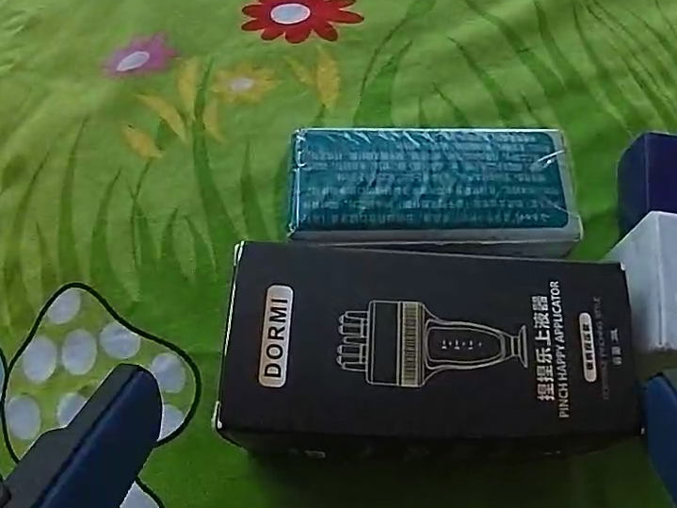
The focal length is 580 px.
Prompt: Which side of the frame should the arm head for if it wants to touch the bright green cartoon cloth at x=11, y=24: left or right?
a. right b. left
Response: b. left

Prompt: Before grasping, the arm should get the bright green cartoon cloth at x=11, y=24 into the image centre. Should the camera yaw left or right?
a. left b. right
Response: a. left

